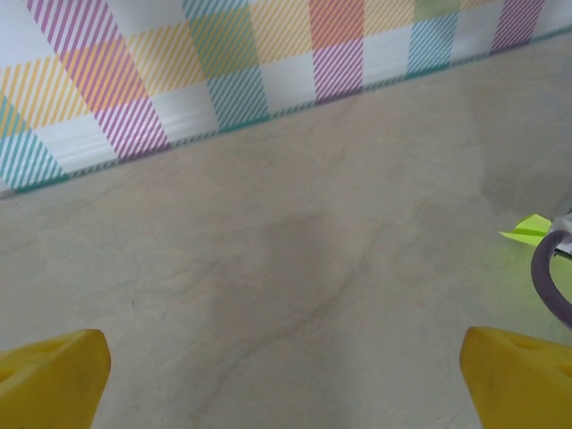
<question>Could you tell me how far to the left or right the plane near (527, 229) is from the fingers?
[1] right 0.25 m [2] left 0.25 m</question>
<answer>1</answer>
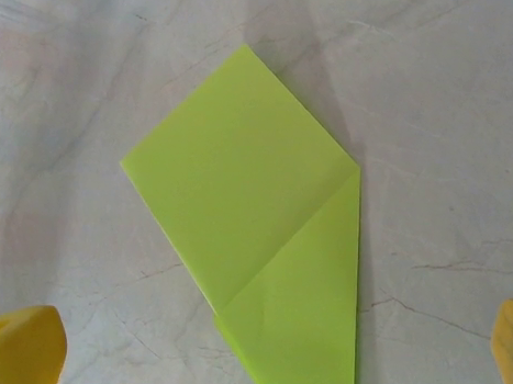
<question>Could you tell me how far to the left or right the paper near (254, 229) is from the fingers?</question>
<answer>Left 0.01 m.</answer>
